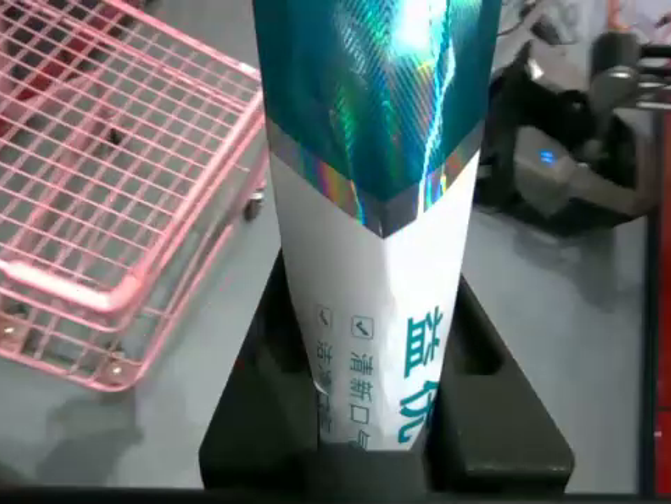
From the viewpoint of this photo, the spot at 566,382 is 1.35 m away.
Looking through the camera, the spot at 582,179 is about 1.36 m away.
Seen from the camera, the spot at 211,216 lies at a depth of 1.11 m.
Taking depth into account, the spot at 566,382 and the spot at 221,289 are 1.02 m apart.
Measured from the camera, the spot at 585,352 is 1.42 m away.
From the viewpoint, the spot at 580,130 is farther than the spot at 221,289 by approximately 0.38 m.
